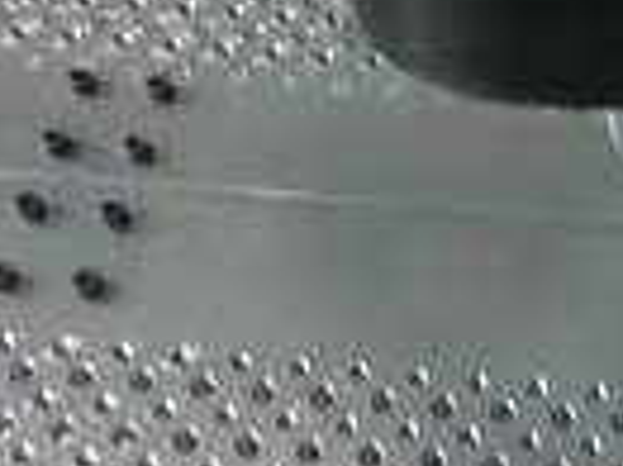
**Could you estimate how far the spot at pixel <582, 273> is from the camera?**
19.6 inches

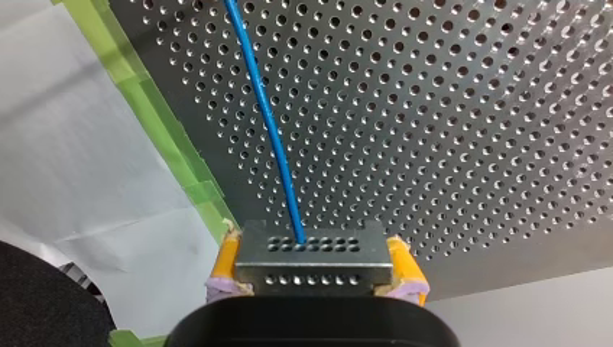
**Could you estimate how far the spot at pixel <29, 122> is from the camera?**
19.0 inches

